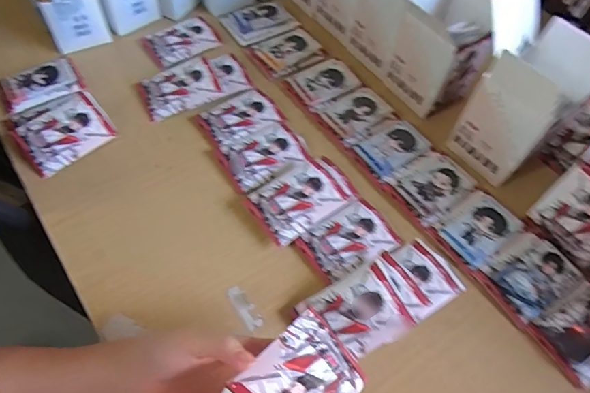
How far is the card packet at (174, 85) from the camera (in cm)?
55.1
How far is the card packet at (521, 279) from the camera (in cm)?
43.8
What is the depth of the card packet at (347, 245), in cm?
45.2
